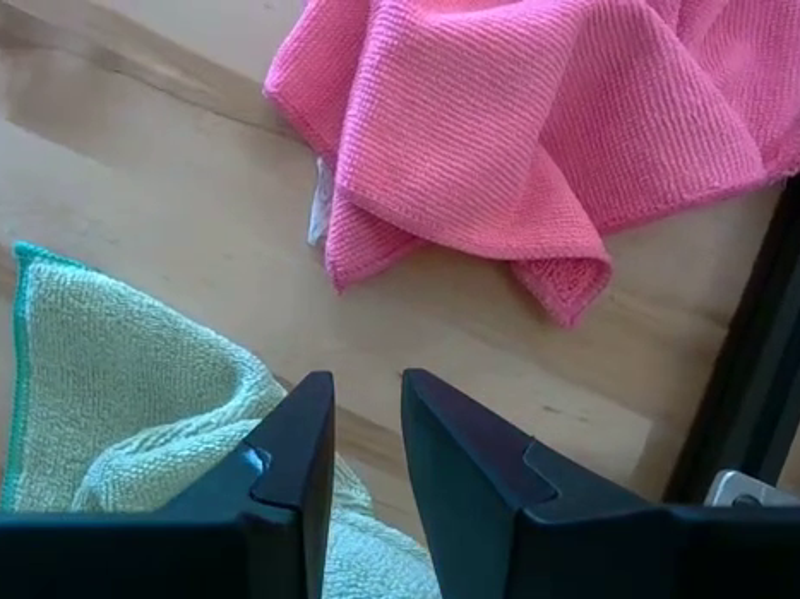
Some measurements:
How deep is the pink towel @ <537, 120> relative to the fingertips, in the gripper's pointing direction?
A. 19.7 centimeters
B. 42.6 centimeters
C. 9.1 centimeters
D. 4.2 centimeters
C. 9.1 centimeters
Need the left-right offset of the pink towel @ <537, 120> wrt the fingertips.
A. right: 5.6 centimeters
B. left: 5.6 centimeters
A. right: 5.6 centimeters
